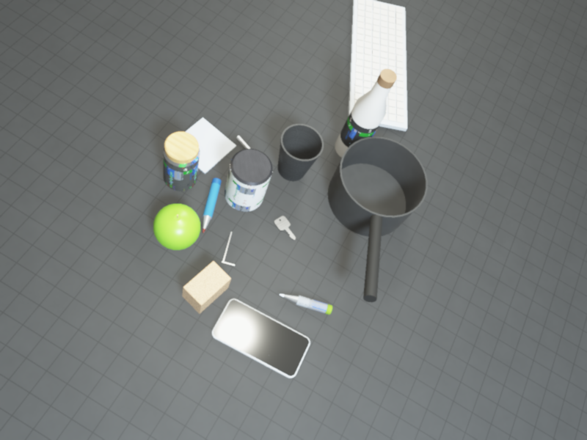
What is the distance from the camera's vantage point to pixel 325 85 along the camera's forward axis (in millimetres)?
1208

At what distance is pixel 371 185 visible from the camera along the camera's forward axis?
3.663ft

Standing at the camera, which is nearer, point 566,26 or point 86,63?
point 86,63

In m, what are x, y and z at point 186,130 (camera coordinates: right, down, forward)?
(-0.208, -0.174, 1.080)

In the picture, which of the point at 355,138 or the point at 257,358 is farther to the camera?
the point at 355,138

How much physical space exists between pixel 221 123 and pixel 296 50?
0.874 feet

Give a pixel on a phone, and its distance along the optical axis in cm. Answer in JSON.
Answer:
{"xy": [261, 338], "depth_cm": 93.5}

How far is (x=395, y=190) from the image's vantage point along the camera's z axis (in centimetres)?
112.4

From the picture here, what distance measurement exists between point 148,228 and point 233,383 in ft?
1.012

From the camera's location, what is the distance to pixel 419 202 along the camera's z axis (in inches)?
40.58

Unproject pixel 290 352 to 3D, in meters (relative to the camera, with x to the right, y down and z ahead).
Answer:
(-0.006, 0.223, 0.935)

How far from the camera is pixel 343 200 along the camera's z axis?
3.338 feet

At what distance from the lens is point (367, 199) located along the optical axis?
3.611ft

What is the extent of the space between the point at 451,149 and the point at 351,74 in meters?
0.273

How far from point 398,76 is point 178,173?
569 millimetres

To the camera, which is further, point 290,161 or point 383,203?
point 383,203

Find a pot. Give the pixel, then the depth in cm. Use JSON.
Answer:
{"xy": [378, 189], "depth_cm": 111.6}

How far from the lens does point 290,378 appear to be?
92.3 cm

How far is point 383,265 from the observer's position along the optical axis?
1.051 meters
